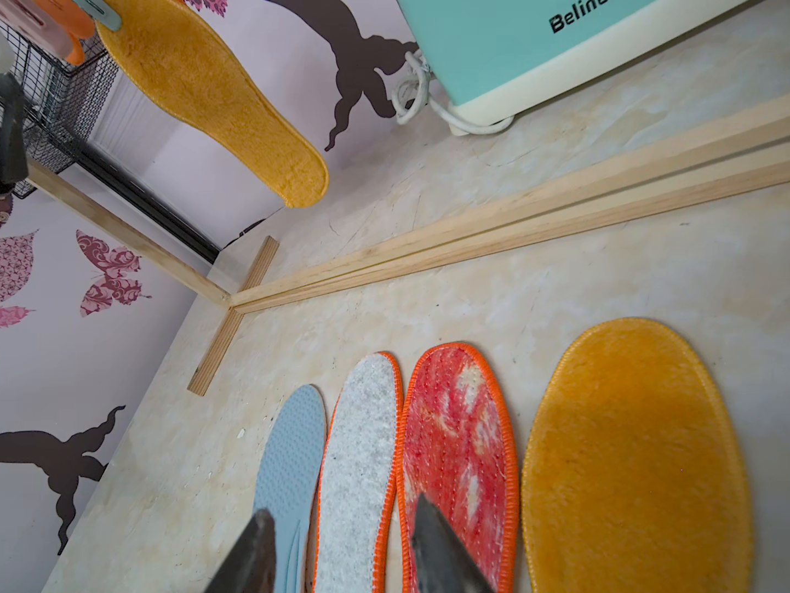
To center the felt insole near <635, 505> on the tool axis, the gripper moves 12.0 cm to the right and 4.5 cm down.
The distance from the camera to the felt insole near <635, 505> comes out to 15.2 cm.
